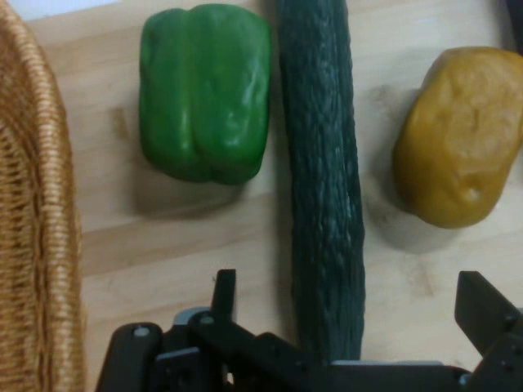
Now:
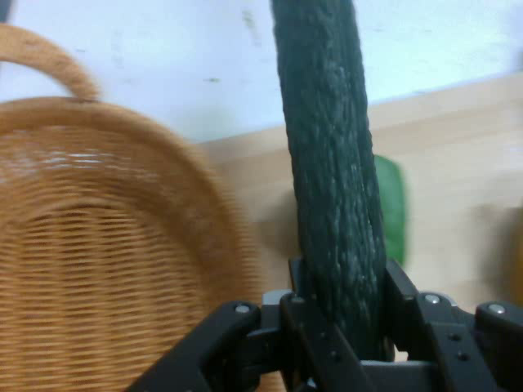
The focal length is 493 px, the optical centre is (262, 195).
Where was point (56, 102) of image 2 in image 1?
out of view
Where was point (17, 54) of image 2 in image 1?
out of view
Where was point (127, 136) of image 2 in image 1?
out of view
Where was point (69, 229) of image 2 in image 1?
out of view
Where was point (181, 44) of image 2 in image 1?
out of view
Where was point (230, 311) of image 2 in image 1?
on the gripper
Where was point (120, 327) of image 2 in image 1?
out of view
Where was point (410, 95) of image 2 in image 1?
out of view
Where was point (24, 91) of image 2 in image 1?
out of view
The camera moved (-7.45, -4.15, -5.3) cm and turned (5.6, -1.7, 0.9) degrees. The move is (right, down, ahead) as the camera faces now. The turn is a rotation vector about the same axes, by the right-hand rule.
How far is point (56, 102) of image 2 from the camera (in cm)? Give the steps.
Same point in image 1: out of view, so can't triangulate
Depth by eye ~ 31.1 cm
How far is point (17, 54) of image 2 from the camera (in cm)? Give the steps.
Same point in image 1: out of view, so can't triangulate
Depth by eye ~ 27.6 cm
